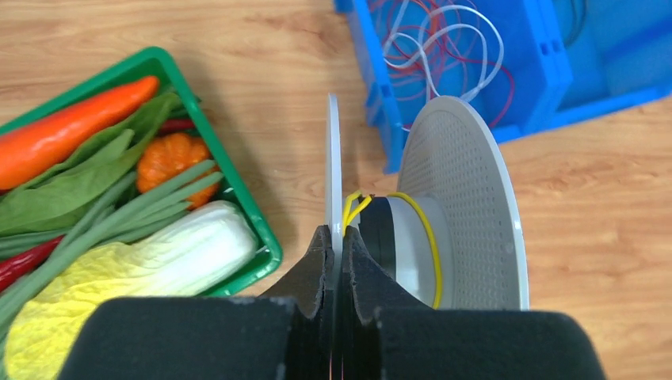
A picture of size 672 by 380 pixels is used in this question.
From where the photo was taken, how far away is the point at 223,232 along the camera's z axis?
1.042ft

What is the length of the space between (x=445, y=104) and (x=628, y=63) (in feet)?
1.117

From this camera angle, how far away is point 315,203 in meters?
0.391

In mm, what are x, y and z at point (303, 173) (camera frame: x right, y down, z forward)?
(-44, -22, 391)

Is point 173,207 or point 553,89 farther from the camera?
point 173,207

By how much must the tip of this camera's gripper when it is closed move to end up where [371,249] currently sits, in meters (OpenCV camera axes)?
(0.016, 0.011, 0.022)

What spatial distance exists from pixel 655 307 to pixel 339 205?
489 mm

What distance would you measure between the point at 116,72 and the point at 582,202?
52.1 cm

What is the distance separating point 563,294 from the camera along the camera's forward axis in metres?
0.400

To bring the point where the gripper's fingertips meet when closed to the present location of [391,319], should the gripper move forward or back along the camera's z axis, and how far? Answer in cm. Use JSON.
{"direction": "back", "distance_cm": 11.6}

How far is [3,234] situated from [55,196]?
3.38 inches

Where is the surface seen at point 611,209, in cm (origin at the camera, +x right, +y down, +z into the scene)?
(32.1, 1.9, 40.4)

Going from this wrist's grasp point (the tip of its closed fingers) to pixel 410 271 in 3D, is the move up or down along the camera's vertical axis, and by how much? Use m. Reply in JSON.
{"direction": "down", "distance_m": 0.021}

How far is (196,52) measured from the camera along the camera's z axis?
38.8cm

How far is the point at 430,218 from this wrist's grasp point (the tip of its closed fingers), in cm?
5.7

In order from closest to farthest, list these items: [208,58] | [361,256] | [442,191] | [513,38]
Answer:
[361,256] < [442,191] < [513,38] < [208,58]

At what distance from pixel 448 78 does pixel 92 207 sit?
39.4cm

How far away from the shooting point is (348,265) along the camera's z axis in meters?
0.099

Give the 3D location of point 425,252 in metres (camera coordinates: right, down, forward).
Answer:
(0.042, 0.030, 0.172)

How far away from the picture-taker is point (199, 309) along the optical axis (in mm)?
33

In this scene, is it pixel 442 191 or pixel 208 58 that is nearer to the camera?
pixel 442 191

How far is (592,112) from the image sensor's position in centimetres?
34.8

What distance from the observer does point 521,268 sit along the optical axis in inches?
4.55

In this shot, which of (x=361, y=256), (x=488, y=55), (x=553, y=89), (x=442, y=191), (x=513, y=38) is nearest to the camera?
(x=361, y=256)

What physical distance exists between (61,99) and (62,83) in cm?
8.8

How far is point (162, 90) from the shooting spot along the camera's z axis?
350mm

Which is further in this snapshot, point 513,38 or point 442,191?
point 513,38
